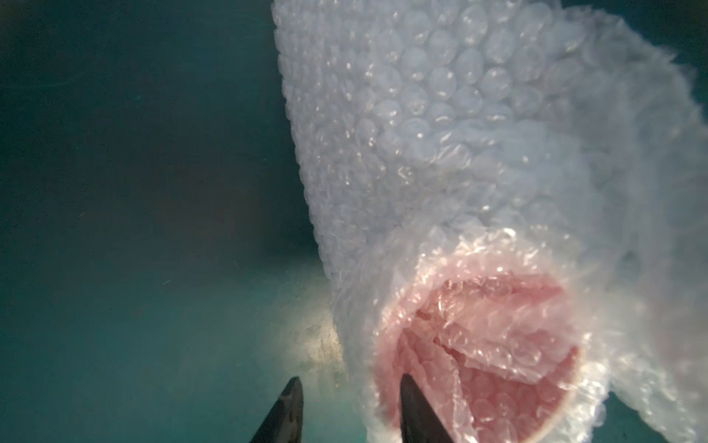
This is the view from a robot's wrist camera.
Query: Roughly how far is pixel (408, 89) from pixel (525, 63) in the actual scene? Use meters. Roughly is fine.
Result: Looks like 0.04 m.
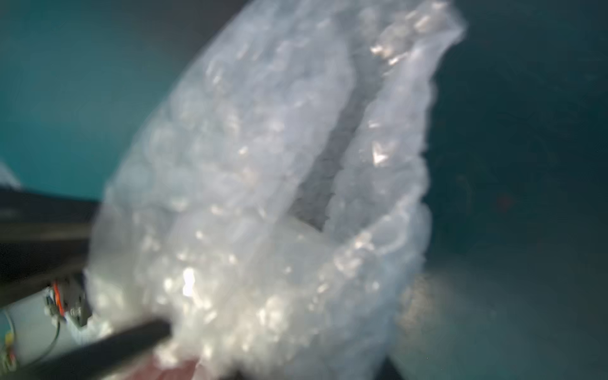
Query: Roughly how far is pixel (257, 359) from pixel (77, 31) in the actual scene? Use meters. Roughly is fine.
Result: Looks like 0.33 m.
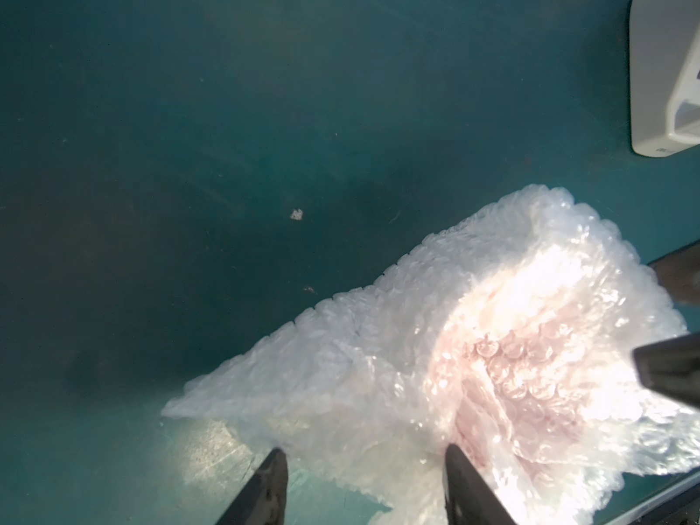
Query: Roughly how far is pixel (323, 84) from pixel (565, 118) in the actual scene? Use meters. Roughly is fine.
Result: Looks like 0.18 m.
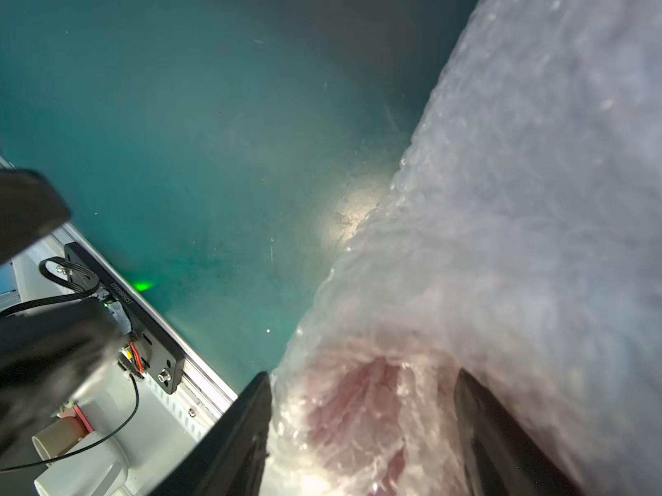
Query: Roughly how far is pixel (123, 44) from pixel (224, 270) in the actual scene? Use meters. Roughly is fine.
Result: Looks like 0.16 m.
